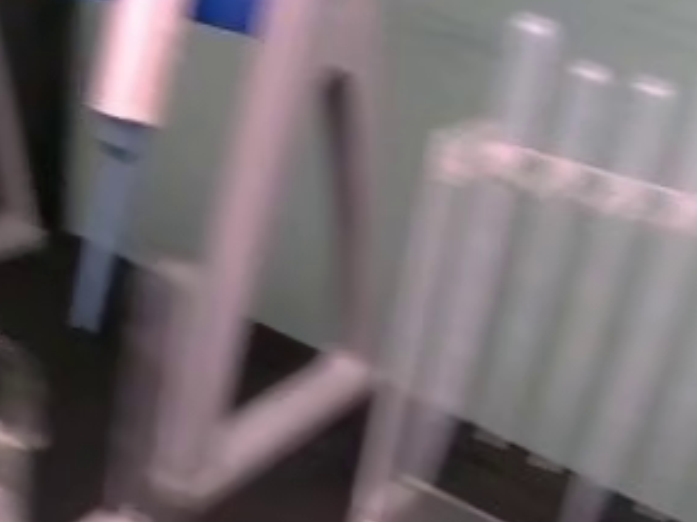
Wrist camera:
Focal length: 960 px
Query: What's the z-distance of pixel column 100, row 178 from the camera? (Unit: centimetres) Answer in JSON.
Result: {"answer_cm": 112.8}
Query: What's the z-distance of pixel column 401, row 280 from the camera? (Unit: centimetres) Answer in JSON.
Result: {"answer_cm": 93.3}
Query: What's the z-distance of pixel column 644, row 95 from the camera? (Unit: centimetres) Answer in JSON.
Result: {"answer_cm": 34.5}
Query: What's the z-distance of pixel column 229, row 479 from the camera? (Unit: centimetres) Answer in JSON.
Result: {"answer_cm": 46.0}
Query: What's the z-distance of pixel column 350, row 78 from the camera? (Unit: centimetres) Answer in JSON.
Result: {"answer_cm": 43.6}
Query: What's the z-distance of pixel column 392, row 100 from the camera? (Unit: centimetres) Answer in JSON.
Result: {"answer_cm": 88.3}
